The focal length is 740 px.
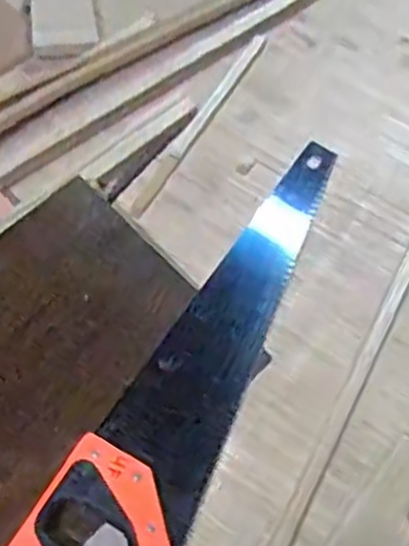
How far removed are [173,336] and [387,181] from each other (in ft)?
0.92

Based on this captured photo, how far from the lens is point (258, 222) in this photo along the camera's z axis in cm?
73.7

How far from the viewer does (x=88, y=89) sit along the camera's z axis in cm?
81.0

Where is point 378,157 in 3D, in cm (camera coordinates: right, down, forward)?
(18.0, -11.8, 78.4)

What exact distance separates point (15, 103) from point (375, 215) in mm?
389

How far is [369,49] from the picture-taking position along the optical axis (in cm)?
88.1

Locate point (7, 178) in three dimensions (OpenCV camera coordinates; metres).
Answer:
(-0.198, -0.094, 0.747)

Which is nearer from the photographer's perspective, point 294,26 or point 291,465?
point 291,465

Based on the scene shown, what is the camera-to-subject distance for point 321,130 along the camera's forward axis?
80.5 cm

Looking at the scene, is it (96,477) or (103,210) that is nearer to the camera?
(96,477)

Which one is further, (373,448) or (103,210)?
(103,210)

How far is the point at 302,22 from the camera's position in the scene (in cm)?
89.2

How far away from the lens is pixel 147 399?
62.0cm

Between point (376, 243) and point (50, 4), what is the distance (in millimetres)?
468

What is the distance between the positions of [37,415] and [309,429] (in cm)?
23.0

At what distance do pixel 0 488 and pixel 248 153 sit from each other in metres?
0.42

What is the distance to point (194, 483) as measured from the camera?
592 millimetres

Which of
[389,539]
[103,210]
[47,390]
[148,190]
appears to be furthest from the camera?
[148,190]

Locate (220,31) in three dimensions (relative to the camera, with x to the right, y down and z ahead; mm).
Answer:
(18, -273, 875)

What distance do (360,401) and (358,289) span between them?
115 millimetres

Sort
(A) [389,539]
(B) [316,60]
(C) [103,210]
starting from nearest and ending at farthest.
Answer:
(A) [389,539]
(C) [103,210]
(B) [316,60]

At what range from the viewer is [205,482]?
0.59m

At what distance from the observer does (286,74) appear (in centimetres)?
85.0
